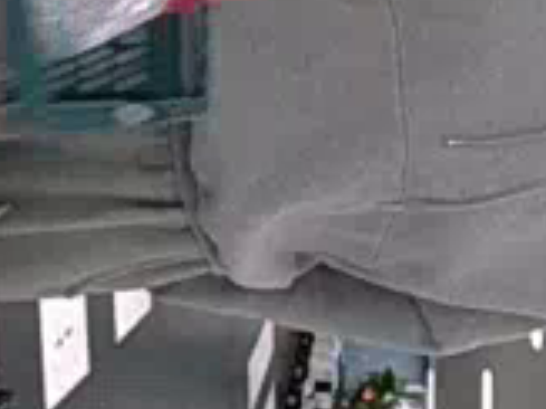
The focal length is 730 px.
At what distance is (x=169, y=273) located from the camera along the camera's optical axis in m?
0.75

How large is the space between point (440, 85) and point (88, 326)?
8.314 ft

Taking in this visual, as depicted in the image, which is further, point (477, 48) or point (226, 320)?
point (226, 320)

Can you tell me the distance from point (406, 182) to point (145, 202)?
0.24 meters

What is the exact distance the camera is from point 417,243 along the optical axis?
0.68 metres

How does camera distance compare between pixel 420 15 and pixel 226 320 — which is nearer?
pixel 420 15

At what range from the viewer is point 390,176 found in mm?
650

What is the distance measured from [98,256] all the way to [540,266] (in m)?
0.43

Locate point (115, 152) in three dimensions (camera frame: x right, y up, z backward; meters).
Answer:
(-0.145, 0.049, -0.676)

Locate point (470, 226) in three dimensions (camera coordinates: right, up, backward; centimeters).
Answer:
(18.4, -2.0, -67.2)

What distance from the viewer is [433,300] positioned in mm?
743

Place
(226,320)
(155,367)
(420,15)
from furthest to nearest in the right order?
(226,320)
(155,367)
(420,15)

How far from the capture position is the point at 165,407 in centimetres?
409.4

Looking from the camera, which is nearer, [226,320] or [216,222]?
[216,222]

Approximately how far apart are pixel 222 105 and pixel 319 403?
9.88 metres

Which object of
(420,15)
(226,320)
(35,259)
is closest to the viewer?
(420,15)

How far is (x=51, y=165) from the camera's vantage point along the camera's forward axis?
67.5 centimetres

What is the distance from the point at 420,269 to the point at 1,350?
1872 mm

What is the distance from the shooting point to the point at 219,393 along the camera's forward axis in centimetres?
559.9

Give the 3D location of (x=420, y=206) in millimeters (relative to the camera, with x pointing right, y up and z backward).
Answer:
(135, -1, -662)

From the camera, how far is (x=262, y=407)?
8.15 meters

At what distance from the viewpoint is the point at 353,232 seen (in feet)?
2.27

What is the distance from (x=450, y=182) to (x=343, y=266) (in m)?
0.14
